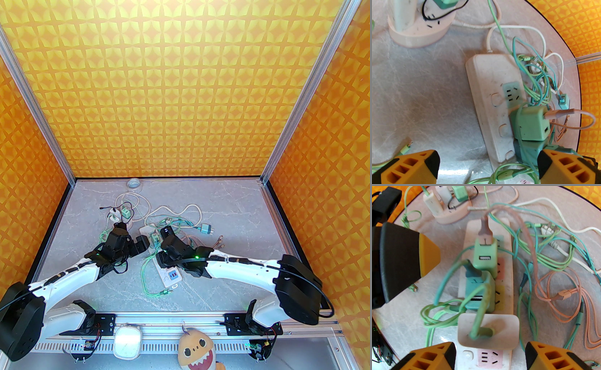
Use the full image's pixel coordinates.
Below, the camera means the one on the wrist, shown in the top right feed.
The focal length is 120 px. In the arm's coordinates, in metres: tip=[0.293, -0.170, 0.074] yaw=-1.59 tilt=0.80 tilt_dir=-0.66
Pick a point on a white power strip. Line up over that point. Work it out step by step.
White power strip: at (486, 86)
Going straight down, the gripper lands at: (452, 137)
Error right in the picture: about 0.032 m
Error up in the picture: about 0.064 m
Picture right, in the arm's axes = (cos(yaw), sin(yaw)) = (cos(-1.59), sin(-1.59)) = (-0.019, -1.000)
Picture up, in the arm's axes = (-sin(yaw), cos(yaw)) = (1.000, -0.019)
Move = error right * picture right + error up * picture up = 0.032 * (-0.019, -1.000) + 0.064 * (1.000, -0.019) = (0.063, -0.033) m
Target = tip + move = (0.293, -0.170) + (0.063, -0.033) = (0.356, -0.203) m
Length of the move = sqrt(0.063^2 + (-0.033)^2) = 0.071 m
Lined up before the move (within 0.02 m)? 0.071 >= 0.02, so no
